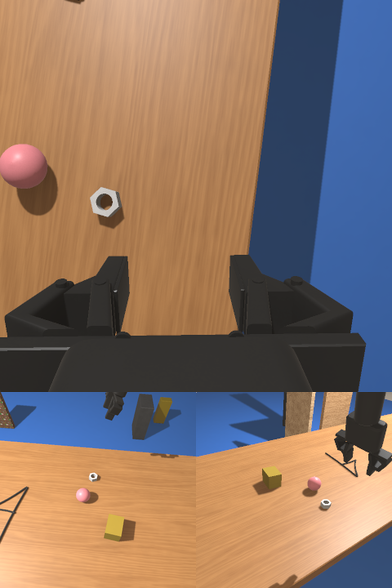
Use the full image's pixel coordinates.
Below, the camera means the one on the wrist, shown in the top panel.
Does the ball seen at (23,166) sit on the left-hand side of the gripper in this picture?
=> yes
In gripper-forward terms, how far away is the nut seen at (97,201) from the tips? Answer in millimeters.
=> 185 mm
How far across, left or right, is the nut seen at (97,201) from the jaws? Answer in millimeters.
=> 79 mm to the left
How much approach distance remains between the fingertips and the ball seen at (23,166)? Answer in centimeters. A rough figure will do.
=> 17 cm
